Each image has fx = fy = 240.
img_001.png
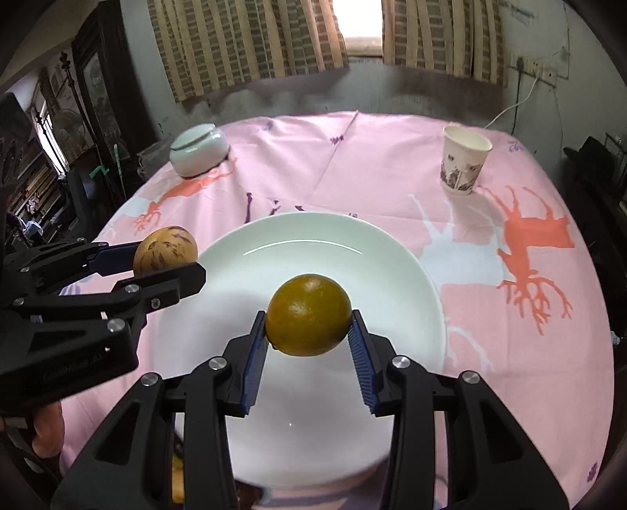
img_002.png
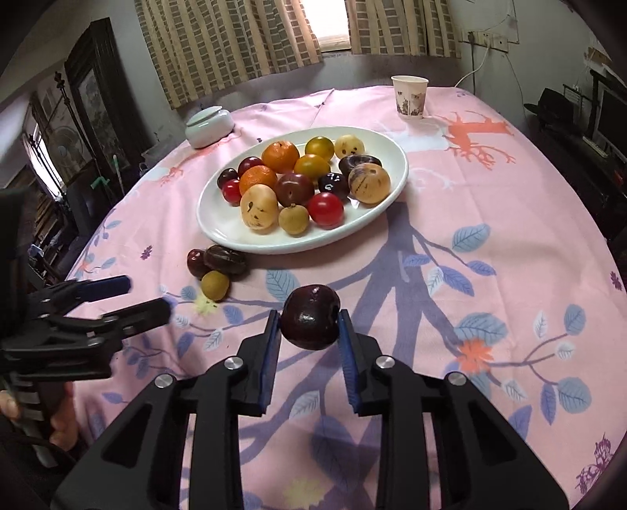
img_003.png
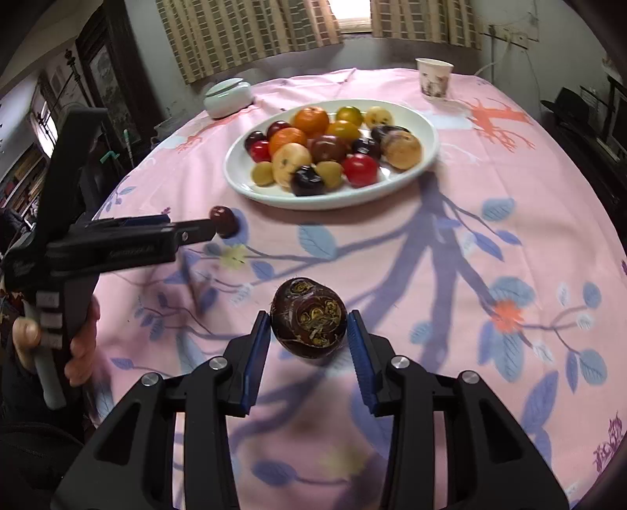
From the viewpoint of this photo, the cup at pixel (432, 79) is 12.5 in away.
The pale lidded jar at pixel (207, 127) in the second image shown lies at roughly 20.4 in from the camera.
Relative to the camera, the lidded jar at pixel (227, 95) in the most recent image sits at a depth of 19.3 in.
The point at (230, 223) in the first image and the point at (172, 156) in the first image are 10.7 in apart.
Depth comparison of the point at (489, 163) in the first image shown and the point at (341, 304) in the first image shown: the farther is the point at (489, 163) in the first image shown.
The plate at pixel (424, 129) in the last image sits 9.3 in from the camera.
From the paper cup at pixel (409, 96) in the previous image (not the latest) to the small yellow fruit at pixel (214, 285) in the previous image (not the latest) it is 17.5 in.
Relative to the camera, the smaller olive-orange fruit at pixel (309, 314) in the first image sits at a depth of 4.0 in.
